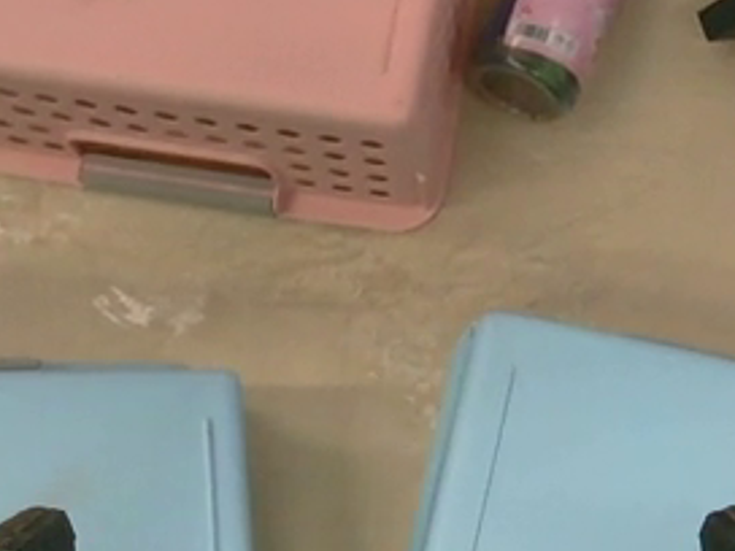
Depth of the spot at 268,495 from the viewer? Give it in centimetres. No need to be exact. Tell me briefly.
Roughly 41 cm from the viewpoint.

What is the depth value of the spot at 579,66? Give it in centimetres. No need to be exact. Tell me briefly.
Approximately 40 cm.

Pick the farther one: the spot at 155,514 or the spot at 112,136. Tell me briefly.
The spot at 112,136 sits farther back.

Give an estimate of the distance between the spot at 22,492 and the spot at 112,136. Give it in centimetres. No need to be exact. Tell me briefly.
About 15 cm apart.

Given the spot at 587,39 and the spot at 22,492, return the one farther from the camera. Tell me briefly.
The spot at 587,39.

